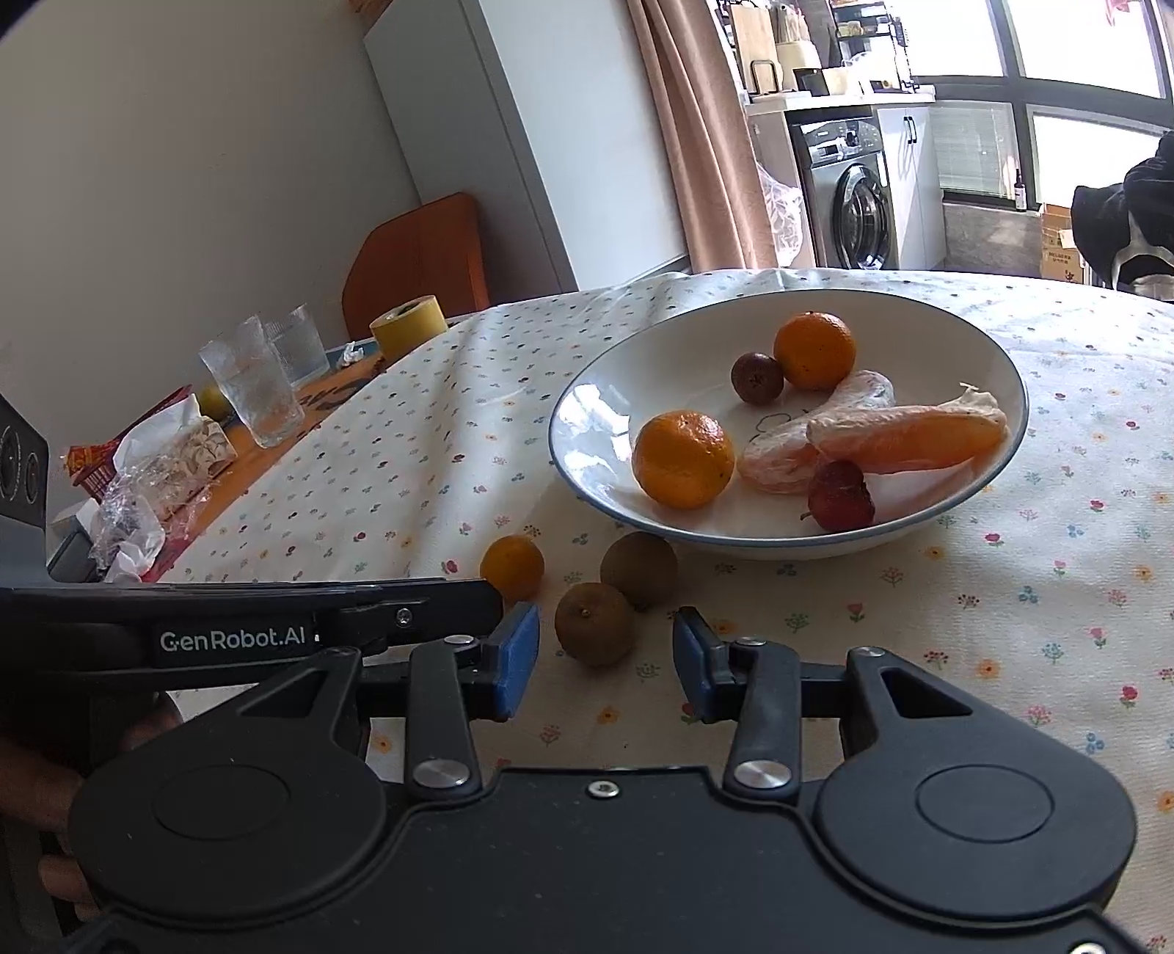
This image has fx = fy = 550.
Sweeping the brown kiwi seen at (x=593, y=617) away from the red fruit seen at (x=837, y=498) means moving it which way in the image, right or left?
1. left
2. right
1
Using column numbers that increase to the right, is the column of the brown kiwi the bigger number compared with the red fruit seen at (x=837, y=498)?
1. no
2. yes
1
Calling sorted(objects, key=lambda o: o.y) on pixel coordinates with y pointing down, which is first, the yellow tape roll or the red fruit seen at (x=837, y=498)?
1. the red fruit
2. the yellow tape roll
2
